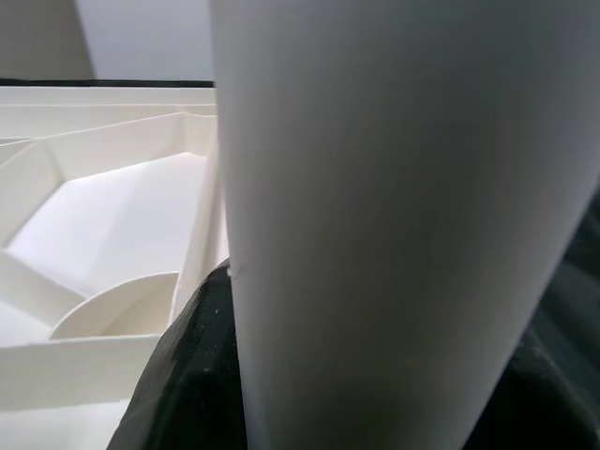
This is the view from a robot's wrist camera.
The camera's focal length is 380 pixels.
Estimate the camera's range to point (472, 195). Answer in metres. Tell me briefly.
Answer:
Somewhere near 0.047 m.
Please report the distance between the lens and point (143, 384). Answer in metres. Tell me briefly.
Answer:
I'd say 0.059 m.
Length of the straight line joining point (393, 172) and point (143, 384) (metres)? Tell me briefly.
Answer:
Around 0.049 m, point to point.
Not the pixel distance, the real one: how far is point (472, 195) from point (361, 14) (metres)? Tell me briefly.
Answer:
~0.025 m
How far is point (183, 328) from me, looking through this camera (metres)? Tell me briefly.
Answer:
Estimated at 0.061 m.
